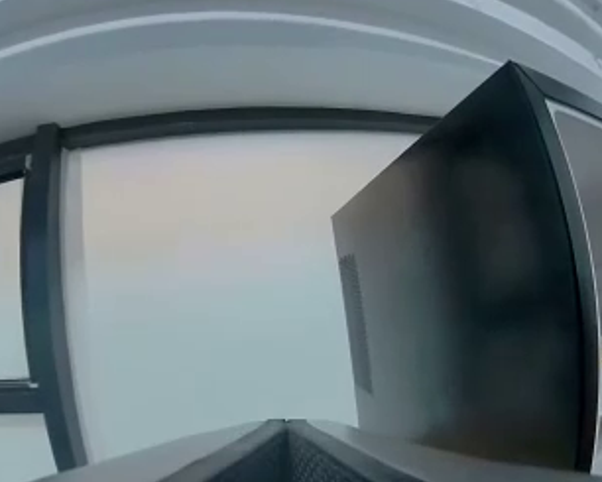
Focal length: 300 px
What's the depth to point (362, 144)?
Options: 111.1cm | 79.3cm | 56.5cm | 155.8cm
111.1cm

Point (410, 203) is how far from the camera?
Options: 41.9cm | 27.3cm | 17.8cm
27.3cm

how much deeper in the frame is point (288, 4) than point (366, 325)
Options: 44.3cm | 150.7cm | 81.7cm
44.3cm

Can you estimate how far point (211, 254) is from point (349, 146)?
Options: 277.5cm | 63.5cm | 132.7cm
63.5cm

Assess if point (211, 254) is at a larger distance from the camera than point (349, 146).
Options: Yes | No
No

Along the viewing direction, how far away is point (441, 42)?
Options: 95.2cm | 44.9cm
95.2cm

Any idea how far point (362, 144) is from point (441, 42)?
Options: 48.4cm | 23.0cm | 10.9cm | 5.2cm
48.4cm

